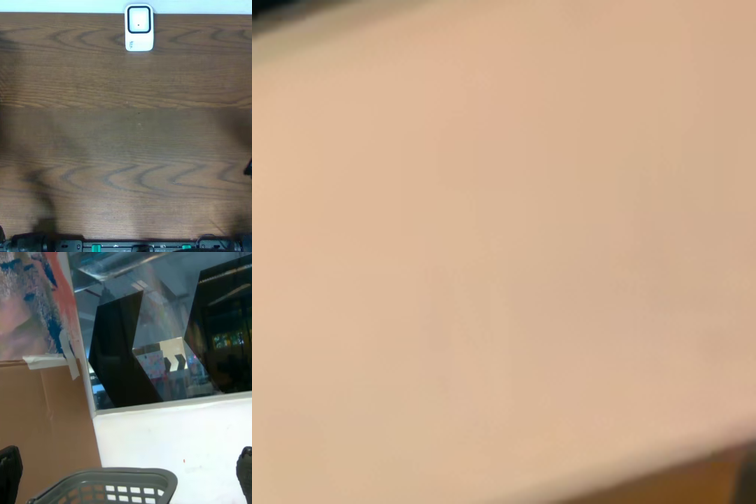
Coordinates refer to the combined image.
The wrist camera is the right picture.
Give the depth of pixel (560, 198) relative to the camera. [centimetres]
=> 67.2
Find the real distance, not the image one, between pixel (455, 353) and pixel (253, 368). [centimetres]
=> 13.9
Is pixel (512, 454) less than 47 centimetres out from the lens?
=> no
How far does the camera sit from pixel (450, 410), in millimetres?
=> 694
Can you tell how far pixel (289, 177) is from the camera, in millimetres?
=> 628
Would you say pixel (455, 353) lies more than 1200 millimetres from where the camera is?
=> no
